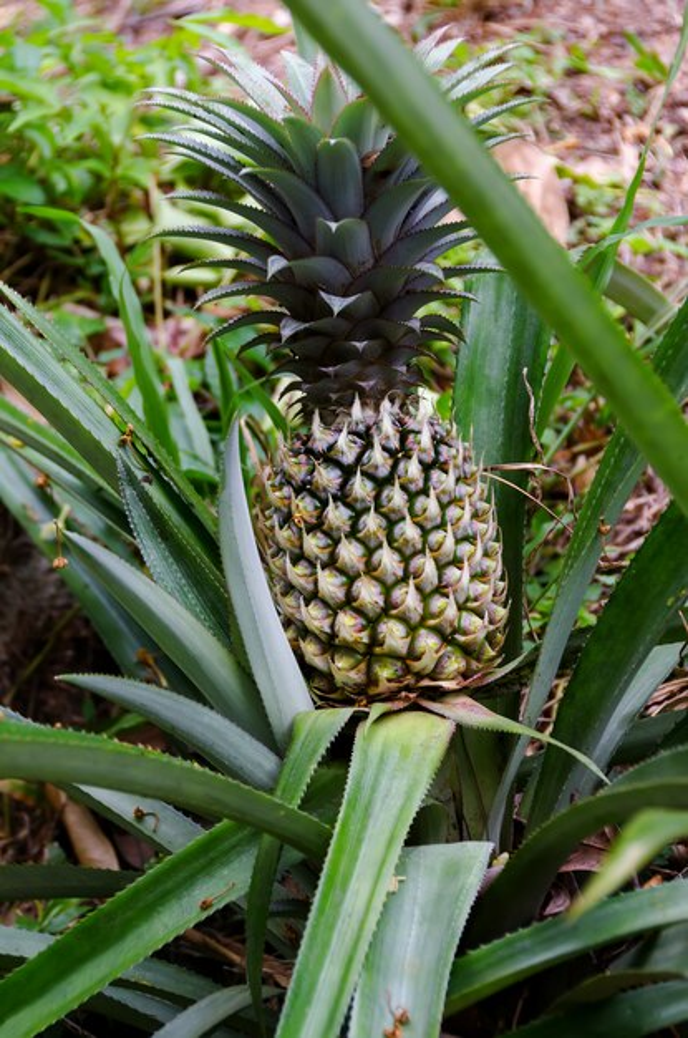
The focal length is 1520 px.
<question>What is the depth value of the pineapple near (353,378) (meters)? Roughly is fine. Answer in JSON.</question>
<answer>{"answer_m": 0.77}</answer>
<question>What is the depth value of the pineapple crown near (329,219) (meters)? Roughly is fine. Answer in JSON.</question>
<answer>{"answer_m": 0.75}</answer>
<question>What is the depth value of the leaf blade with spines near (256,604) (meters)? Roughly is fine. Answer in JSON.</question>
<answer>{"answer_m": 0.73}</answer>
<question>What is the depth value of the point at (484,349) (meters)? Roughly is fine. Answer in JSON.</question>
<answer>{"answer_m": 0.84}</answer>
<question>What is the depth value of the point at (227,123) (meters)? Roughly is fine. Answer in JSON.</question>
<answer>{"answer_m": 0.75}</answer>
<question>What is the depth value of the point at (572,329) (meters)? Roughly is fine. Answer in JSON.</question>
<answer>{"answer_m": 0.49}</answer>
